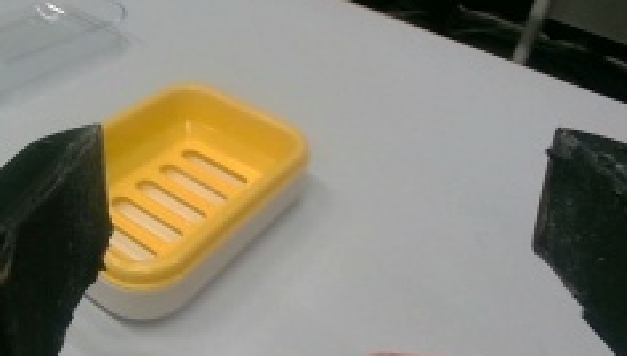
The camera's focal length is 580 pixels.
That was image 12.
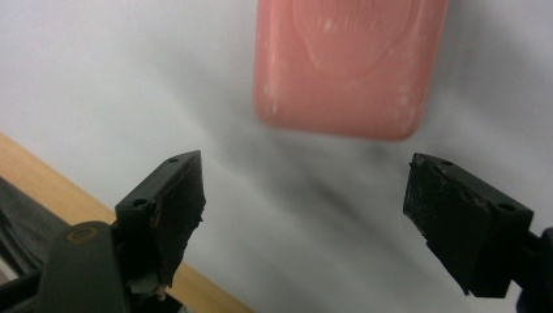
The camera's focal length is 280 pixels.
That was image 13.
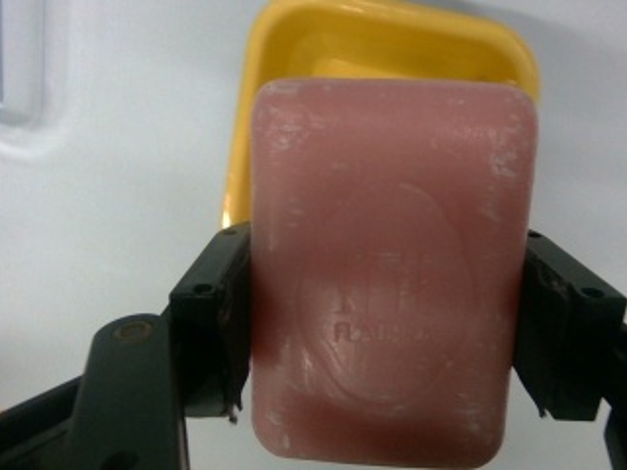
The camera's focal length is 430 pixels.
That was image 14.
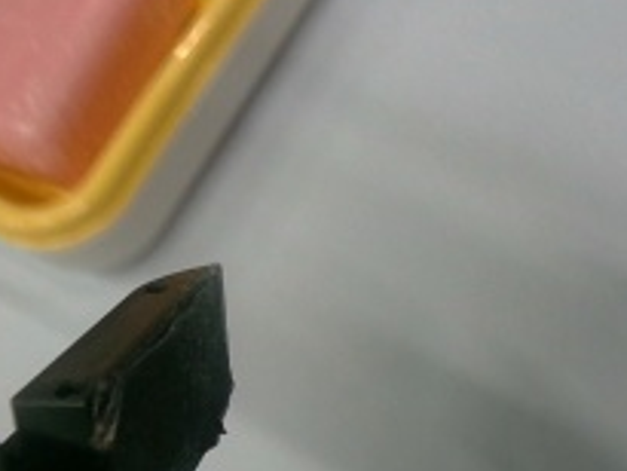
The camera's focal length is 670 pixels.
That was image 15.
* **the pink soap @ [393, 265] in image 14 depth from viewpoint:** 6.8 centimeters.
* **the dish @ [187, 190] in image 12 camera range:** 29.4 centimeters.
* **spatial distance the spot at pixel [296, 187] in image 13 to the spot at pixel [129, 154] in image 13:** 8.1 centimeters.
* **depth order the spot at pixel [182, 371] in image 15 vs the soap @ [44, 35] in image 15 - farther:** The soap @ [44, 35] in image 15.
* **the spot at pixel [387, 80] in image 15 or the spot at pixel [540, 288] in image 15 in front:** The spot at pixel [540, 288] in image 15.
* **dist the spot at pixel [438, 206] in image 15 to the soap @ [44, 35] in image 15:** 11.1 centimeters.
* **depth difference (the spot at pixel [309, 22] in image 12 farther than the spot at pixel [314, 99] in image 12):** 9.8 centimeters.
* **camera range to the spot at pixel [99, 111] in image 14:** 19.1 centimeters.
